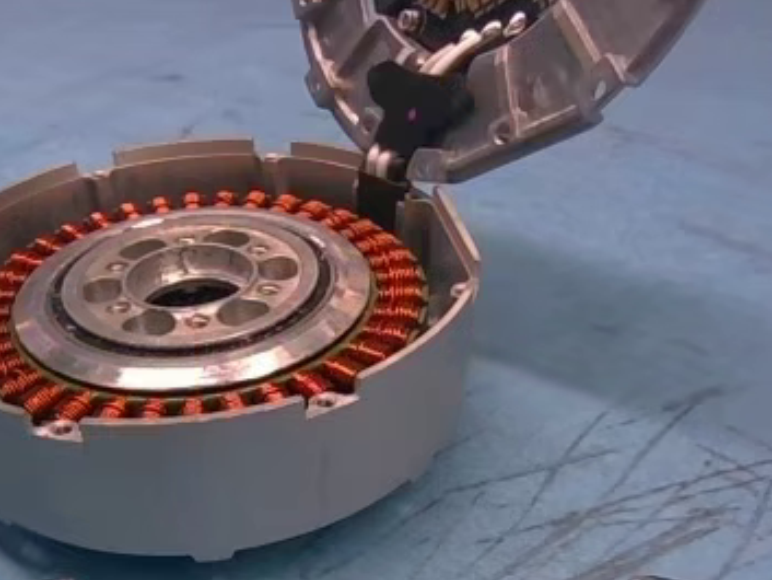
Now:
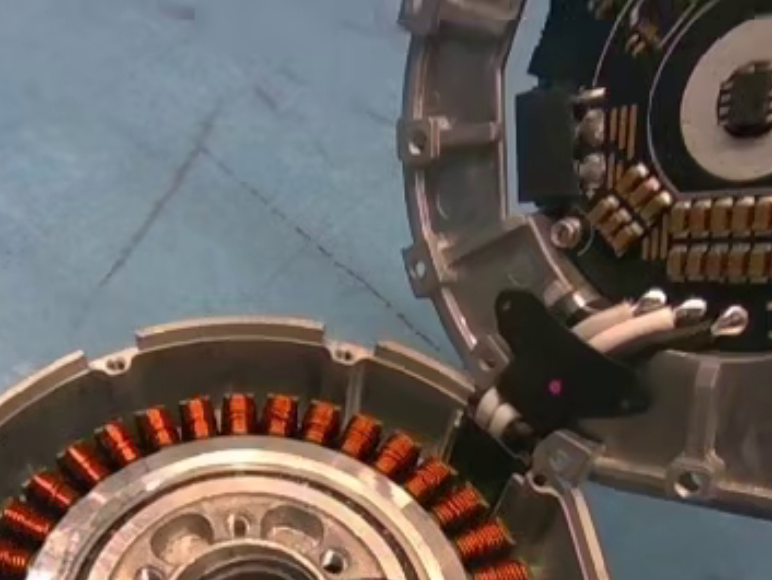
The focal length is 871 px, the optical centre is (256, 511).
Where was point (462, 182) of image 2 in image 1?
[337, 15]
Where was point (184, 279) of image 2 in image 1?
hidden
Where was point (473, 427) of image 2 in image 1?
[366, 178]
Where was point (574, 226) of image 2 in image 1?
[413, 14]
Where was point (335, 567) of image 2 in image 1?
[259, 252]
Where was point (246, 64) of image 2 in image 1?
[220, 97]
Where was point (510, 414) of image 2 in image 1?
[389, 156]
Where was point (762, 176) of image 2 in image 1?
out of view
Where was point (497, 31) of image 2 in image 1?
out of view
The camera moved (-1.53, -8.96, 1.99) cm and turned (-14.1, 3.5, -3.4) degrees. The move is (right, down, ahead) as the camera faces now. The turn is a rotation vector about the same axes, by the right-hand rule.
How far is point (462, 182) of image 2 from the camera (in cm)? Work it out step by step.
Match in image 1: (337, 15)
Lens distortion: small
Corrected for the turn = (337, 15) rotated by (14.1, -3.5, 3.4) degrees = (336, -313)
Parallax in y = -313 - 182 = -495 px
Pixels from centre = -313 - 511 = -824 px
Depth = (focal length * move down - pixels from centre * move ahead) / parallax = (871 * (-8.96) - (-824) * 1.99) / (-495) = (-7804.16 - (-1639.76)) / (-495) = -6164.4 / (-495) = 12.5 cm
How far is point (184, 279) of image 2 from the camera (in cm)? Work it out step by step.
Match in image 1: hidden, so can't triangulate
Estimated depth: about 18.6 cm
